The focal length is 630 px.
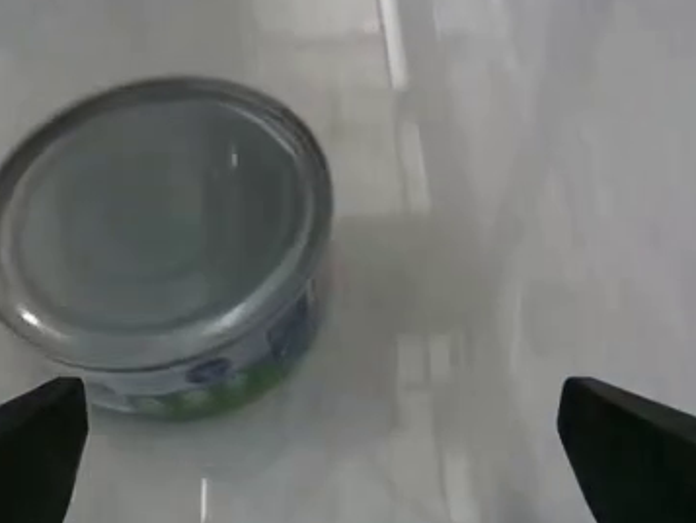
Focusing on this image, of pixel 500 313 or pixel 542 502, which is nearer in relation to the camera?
pixel 542 502

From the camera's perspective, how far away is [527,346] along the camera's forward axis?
0.529ft

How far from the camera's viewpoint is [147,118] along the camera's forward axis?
0.15 meters

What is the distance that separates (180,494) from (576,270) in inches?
4.55

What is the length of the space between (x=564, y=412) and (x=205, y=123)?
0.10 m

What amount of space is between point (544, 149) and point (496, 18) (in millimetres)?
63

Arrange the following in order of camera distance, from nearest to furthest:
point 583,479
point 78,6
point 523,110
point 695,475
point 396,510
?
point 695,475 < point 583,479 < point 396,510 < point 523,110 < point 78,6

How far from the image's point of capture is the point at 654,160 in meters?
0.20

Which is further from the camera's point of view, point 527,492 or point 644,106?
point 644,106

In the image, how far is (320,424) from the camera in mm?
149

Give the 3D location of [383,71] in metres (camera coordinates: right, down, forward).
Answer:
(0.011, -0.064, 0.219)

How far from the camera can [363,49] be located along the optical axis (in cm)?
22.6

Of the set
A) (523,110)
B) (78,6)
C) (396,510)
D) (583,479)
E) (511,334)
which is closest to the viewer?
(583,479)

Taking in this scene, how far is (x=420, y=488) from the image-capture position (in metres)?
0.14

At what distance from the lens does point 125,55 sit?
225 mm

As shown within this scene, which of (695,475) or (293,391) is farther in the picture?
(293,391)

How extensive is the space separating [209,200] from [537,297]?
0.09 metres

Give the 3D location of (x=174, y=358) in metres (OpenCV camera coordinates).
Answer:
(-0.035, 0.019, 0.122)

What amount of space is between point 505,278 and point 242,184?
2.94 inches

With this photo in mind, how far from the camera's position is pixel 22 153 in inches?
5.82

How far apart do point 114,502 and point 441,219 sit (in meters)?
0.11

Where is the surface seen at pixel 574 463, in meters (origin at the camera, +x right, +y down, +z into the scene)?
(0.037, 0.033, 0.107)

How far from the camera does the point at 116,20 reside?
0.24m
